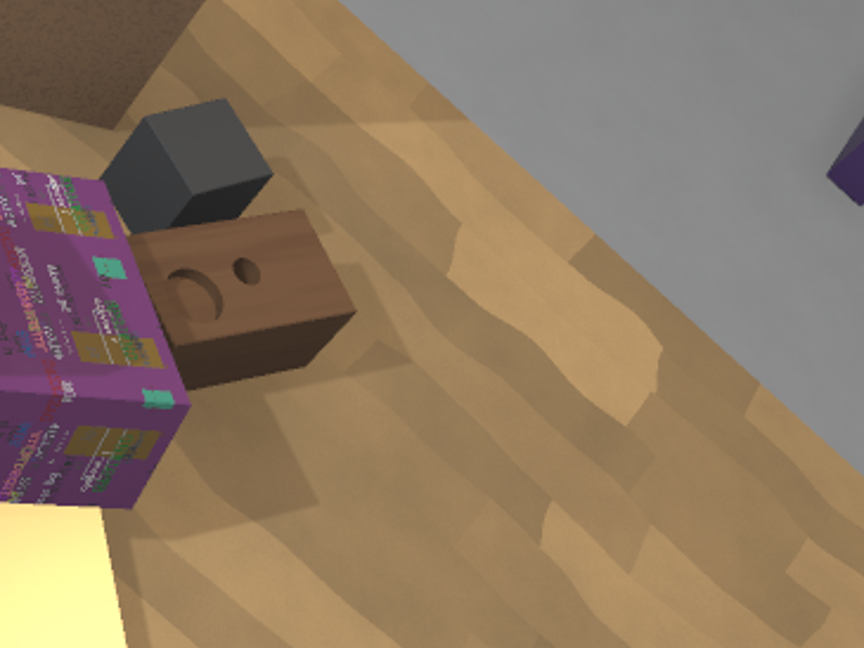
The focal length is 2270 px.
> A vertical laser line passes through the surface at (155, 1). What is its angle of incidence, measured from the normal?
about 90 deg
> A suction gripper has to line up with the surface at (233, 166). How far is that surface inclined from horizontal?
about 0 deg
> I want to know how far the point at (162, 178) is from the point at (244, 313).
about 5 cm
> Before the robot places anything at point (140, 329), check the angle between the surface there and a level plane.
about 13 deg
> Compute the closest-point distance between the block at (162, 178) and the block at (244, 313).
about 1 cm
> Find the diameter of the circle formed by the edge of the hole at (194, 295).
about 2 cm
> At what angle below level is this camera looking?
about 42 deg
